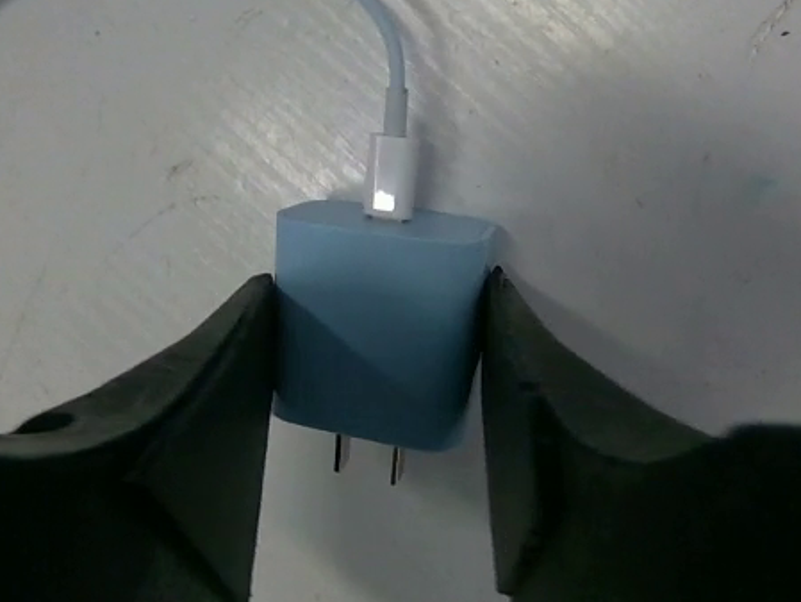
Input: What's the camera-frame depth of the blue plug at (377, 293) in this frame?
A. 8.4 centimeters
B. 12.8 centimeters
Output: B
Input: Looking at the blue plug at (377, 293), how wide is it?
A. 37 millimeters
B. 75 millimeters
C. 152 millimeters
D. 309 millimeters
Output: A
